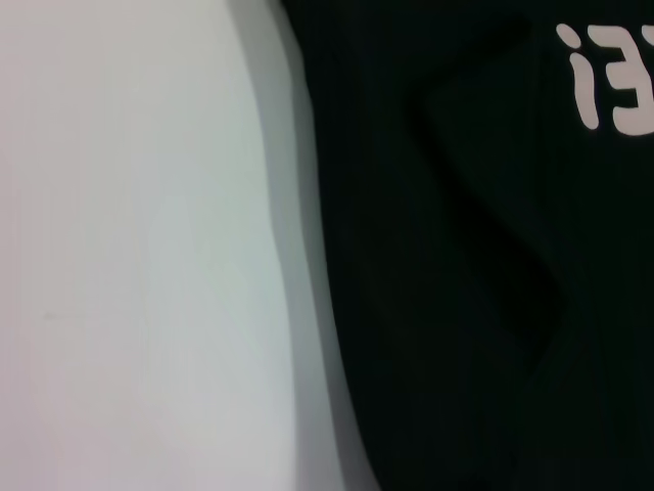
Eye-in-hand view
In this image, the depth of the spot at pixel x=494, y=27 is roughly 25 cm.
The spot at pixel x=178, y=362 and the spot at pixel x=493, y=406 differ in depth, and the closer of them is the spot at pixel x=178, y=362.
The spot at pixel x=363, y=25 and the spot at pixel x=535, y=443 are 16 cm apart.
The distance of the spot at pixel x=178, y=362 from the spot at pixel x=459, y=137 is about 12 cm.
